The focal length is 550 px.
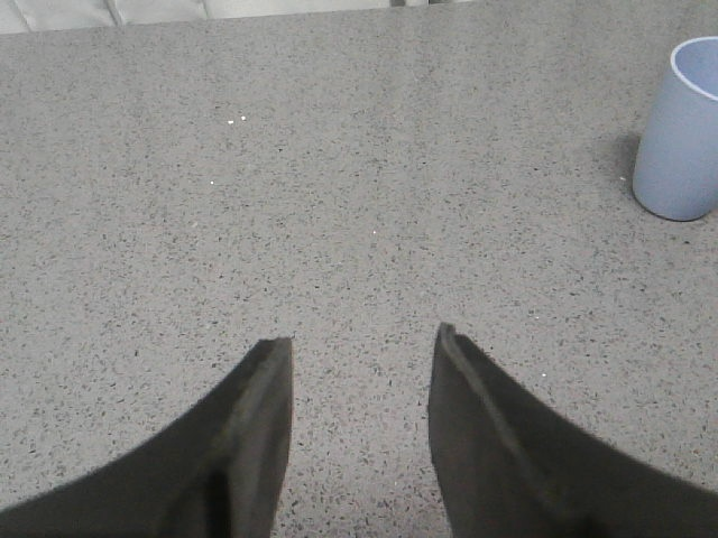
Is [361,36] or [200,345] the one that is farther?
[361,36]

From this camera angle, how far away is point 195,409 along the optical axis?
3.36 inches

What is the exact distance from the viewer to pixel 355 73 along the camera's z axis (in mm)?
520

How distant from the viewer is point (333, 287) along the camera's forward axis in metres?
0.360

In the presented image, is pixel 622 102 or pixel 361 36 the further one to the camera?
pixel 361 36

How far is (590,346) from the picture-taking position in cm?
32.9

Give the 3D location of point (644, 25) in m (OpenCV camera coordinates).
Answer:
(0.291, -0.224, 0.568)

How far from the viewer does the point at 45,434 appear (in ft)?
0.982

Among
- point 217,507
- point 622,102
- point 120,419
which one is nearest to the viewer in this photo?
point 217,507

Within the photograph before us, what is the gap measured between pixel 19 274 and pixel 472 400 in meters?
0.373

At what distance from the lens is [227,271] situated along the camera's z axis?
37.0 centimetres

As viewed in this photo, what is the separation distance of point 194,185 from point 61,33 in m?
0.293

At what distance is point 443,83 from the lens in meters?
0.507

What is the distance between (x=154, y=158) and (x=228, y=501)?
0.412 metres

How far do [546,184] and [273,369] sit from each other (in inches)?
14.22

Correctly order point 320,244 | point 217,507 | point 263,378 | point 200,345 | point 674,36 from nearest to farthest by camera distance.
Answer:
point 217,507
point 263,378
point 200,345
point 320,244
point 674,36

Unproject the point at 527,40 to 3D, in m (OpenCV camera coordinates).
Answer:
(0.167, -0.203, 0.552)

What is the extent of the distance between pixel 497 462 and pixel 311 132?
0.410 m

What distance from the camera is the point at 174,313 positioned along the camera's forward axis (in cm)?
34.9

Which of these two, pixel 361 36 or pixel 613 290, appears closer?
pixel 613 290

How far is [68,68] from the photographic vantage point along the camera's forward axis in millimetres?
531

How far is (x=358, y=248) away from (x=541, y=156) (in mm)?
173

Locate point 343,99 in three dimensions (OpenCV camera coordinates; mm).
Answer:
(-14, -130, 494)
